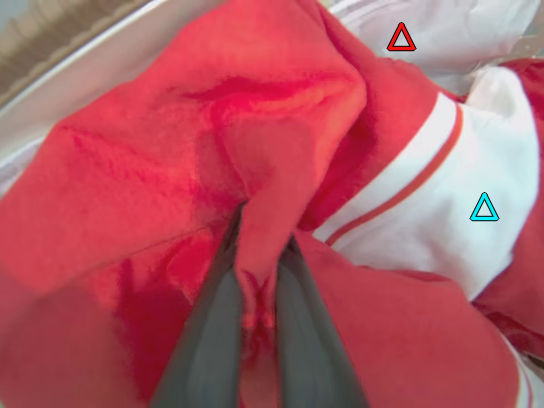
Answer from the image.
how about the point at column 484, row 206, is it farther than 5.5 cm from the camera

Yes

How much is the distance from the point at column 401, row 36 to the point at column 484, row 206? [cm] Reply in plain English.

I'd say 9.5 cm.

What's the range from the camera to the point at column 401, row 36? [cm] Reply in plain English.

About 13.9 cm from the camera.

